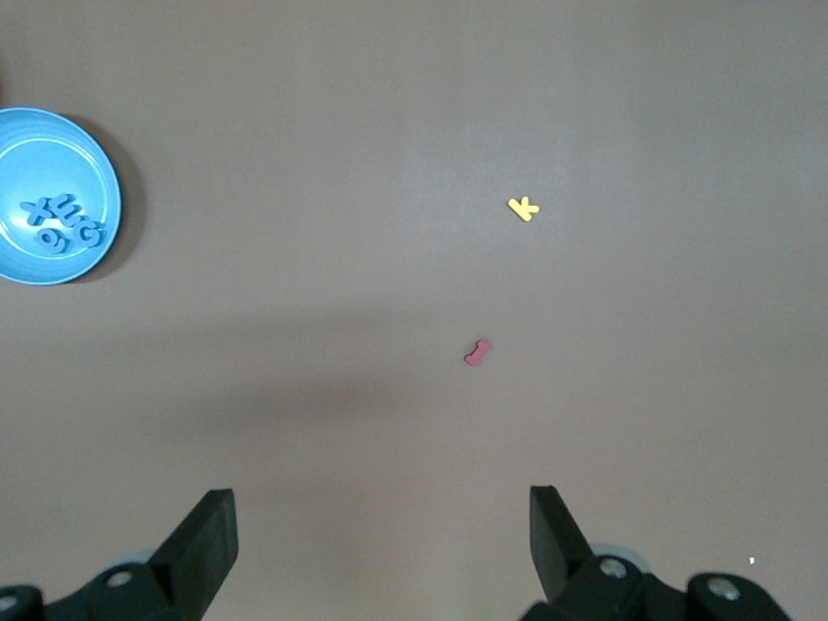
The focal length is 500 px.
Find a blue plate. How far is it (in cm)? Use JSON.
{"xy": [52, 144], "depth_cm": 57.6}
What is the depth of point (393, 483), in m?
0.64
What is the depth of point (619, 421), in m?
0.64
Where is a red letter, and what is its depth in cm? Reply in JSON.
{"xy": [479, 353], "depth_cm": 61.7}
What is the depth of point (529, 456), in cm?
64.1
